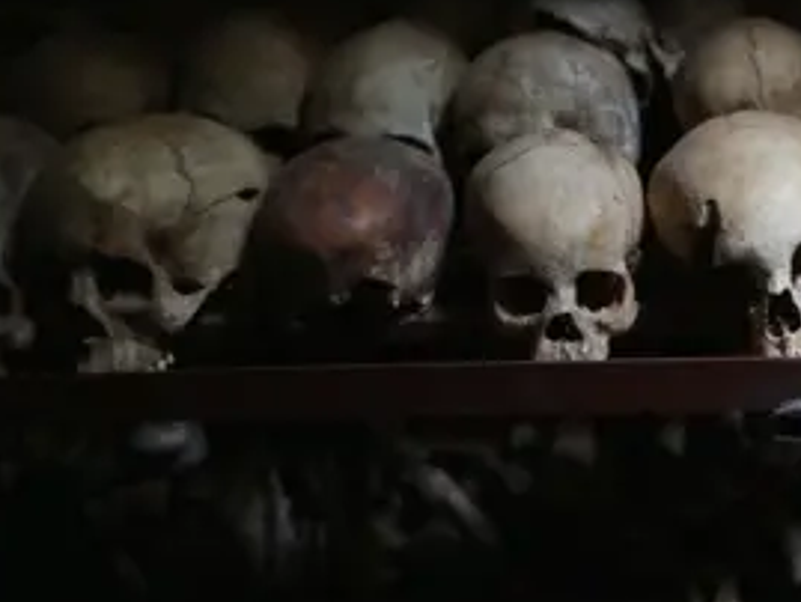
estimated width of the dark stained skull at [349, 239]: 13 cm
